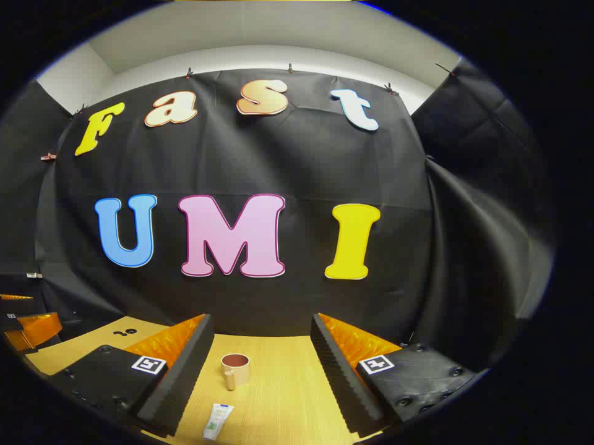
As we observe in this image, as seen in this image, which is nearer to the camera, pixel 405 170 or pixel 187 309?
pixel 187 309

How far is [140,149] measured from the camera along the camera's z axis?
0.57 m

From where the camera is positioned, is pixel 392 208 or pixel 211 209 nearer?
pixel 211 209

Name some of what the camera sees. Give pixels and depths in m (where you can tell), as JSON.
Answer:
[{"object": "beige cup", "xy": [236, 369], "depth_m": 0.343}, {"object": "white toothpaste tube", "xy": [217, 421]}]

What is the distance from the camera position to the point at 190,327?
103 mm

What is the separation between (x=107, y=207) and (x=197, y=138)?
47.8cm

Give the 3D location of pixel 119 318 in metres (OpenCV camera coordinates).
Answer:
(-0.836, 0.542, 0.558)

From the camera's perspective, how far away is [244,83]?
2.198ft

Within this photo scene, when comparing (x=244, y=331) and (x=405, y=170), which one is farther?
(x=405, y=170)

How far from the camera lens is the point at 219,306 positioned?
0.65m

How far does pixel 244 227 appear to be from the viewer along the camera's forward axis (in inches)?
25.39

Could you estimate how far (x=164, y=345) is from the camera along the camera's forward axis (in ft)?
0.24

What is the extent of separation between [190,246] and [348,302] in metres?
0.65

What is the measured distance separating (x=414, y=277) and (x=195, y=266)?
2.991 ft

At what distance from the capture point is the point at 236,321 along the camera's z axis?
67.0 cm

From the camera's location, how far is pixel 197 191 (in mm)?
622

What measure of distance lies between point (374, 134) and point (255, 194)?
1.965 feet

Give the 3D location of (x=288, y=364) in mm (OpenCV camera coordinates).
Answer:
(-3, 519, 491)
